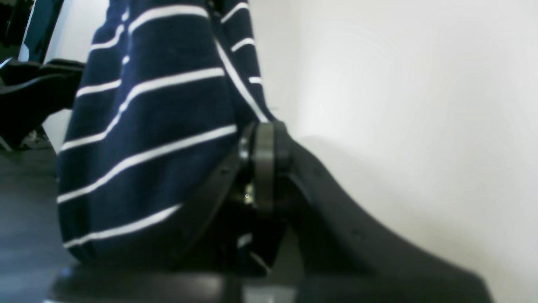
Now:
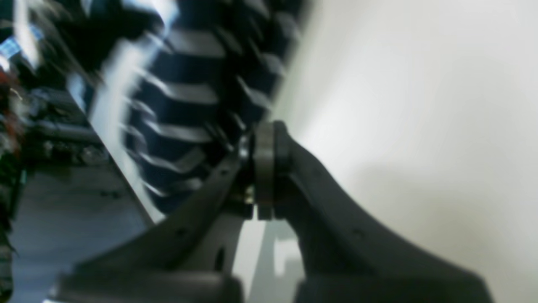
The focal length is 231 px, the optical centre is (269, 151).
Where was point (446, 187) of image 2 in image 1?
[430, 239]
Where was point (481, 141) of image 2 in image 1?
[474, 193]
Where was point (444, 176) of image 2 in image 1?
[429, 227]
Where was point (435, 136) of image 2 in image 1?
[422, 180]
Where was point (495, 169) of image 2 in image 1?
[486, 228]
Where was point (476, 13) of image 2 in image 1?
[484, 39]
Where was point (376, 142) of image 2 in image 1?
[355, 177]
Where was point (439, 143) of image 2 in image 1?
[426, 189]
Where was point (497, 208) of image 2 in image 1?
[485, 272]
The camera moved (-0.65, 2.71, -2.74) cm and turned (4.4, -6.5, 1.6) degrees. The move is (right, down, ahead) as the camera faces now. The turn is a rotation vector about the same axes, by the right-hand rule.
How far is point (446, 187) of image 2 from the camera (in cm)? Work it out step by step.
In image 1: (430, 239)
Lens distortion: small
With the camera's turn undone = (430, 239) rotated by (-4.4, 6.5, -1.6) degrees = (482, 264)
Parallax in y = 264 - 187 = 77 px
Pixels from centre = 264 - 151 = 113 px
Depth = (focal length * move down - pixels from centre * move ahead) / parallax = (231 * 2.71 - 113 * (-2.74)) / 77 = (626.01 - (-309.62)) / 77 = 935.63 / 77 = 12.2 cm
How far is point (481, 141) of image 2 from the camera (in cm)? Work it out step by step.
In image 1: (474, 193)
Lens distortion: small
With the camera's turn undone = (474, 193) rotated by (-4.4, 6.5, -1.6) degrees = (532, 211)
Parallax in y = 211 - 141 = 70 px
Pixels from centre = 211 - 151 = 60 px
Depth = (focal length * move down - pixels from centre * move ahead) / parallax = (231 * 2.71 - 60 * (-2.74)) / 70 = (626.01 - (-164.4)) / 70 = 790.41 / 70 = 11.3 cm
